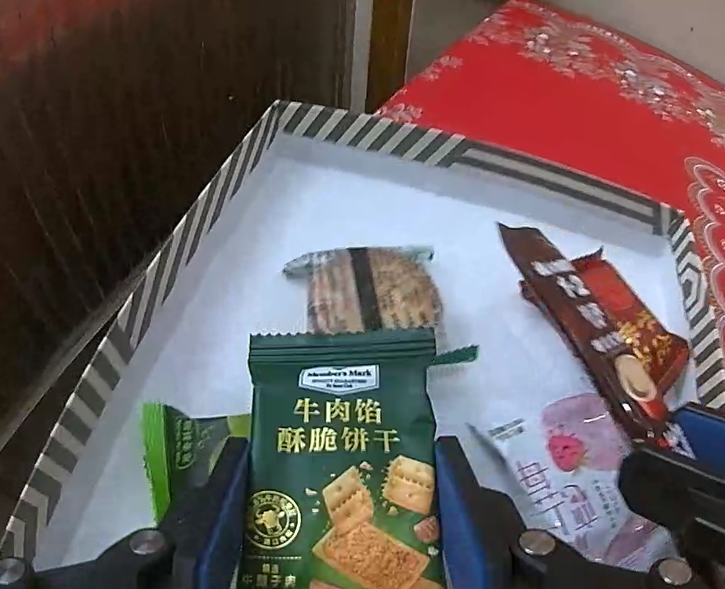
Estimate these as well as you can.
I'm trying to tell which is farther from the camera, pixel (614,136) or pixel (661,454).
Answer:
Pixel (614,136).
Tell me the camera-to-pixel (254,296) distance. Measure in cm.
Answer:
19.5 cm.
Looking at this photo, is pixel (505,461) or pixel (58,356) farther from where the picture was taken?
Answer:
Pixel (58,356).
